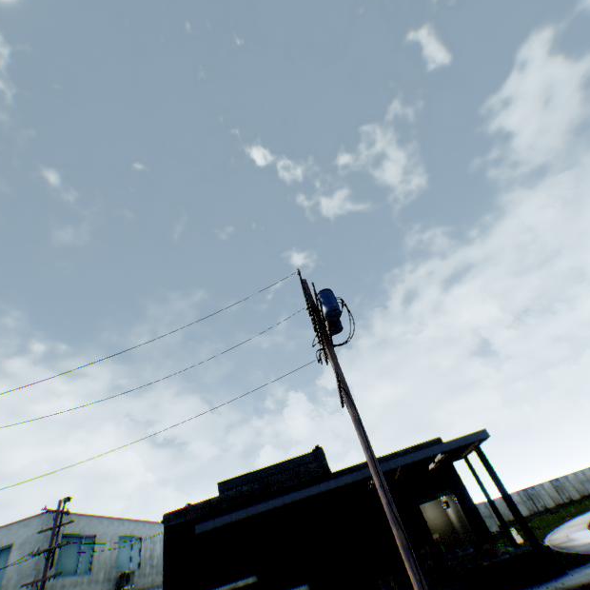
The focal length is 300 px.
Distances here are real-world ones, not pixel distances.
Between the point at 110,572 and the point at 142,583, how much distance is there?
4724 mm

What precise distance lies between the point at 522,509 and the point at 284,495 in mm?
46323

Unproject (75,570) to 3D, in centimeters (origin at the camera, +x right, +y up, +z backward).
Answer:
(-1566, -1979, -2158)

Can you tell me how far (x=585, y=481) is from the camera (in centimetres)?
4350

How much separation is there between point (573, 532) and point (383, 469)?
62.8 feet

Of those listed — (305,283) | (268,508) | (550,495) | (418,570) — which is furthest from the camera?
(550,495)

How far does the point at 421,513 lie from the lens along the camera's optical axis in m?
16.0

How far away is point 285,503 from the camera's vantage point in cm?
1574

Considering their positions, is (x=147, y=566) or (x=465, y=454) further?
(x=147, y=566)

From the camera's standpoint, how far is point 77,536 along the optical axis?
2255cm

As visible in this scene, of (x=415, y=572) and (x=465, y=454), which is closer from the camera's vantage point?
(x=415, y=572)

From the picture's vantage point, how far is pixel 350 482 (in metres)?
17.1

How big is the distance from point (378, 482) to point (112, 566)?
3059cm

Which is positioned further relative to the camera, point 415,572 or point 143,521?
point 143,521

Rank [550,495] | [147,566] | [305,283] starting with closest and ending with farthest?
[305,283] < [147,566] < [550,495]

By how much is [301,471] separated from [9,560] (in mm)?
20364

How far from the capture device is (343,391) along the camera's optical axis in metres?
7.62

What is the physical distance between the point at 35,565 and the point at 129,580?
9.06m

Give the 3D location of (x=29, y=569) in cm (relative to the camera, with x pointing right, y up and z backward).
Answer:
(-1664, -1734, -1894)

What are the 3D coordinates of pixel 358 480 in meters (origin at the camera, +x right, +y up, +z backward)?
(3.28, -9.68, -15.84)

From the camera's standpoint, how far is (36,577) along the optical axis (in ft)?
61.5

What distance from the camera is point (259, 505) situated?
52.1ft

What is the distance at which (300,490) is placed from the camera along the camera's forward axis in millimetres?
15991
